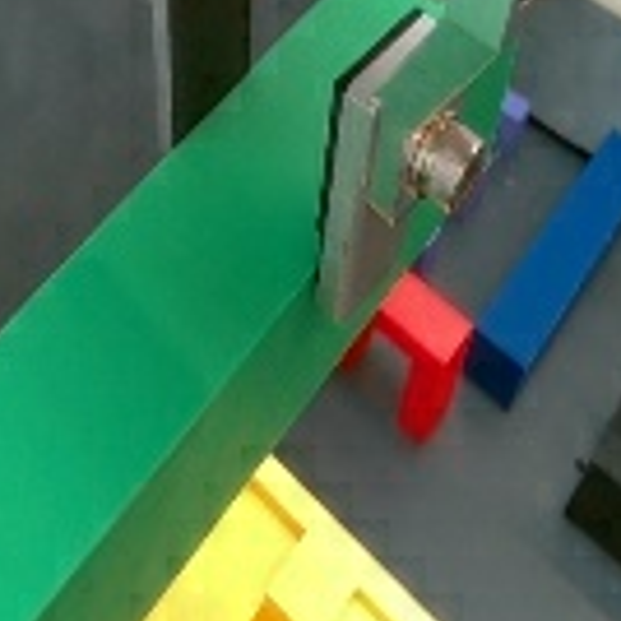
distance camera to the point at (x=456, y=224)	57 centimeters
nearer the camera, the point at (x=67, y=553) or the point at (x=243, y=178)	The point at (x=67, y=553)
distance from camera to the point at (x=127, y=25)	49 centimeters
